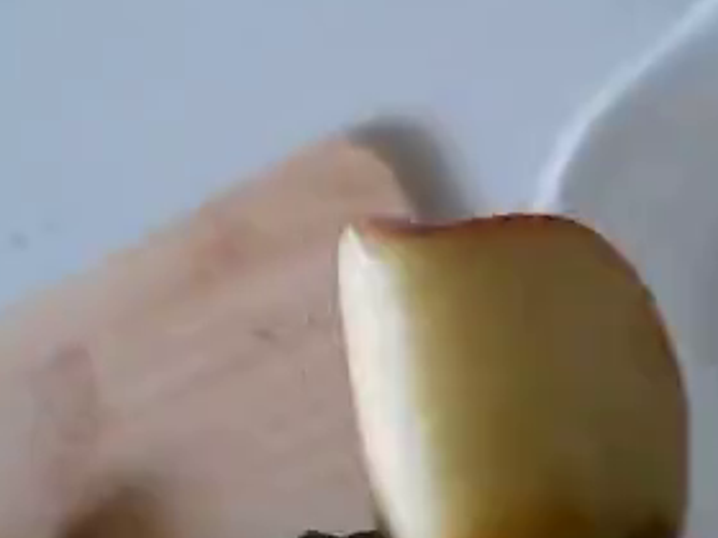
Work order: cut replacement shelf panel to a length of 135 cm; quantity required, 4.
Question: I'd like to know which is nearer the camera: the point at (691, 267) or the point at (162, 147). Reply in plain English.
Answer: It's the point at (691, 267).

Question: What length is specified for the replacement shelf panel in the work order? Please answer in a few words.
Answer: 135 cm

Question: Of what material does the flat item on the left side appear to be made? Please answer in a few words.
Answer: Light-coloured wood.

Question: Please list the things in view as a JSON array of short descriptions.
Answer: ["wooden board", "glossy yellowish-brown object", "white object with a curved edge", "pale blue-grey surface"]

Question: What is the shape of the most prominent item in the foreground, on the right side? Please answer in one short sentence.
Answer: It is a thick, block-like form with a rounded upper right corner.

